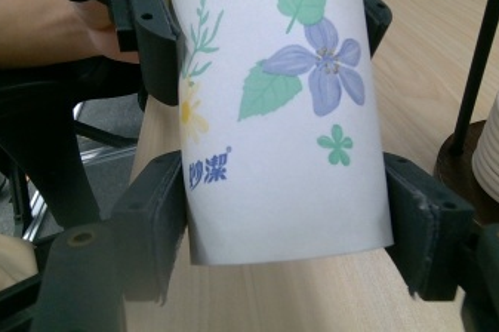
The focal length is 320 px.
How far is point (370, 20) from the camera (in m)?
0.10
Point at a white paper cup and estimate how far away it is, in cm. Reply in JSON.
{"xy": [283, 172], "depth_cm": 6.5}
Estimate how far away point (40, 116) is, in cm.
34.5
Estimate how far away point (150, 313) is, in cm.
17.5
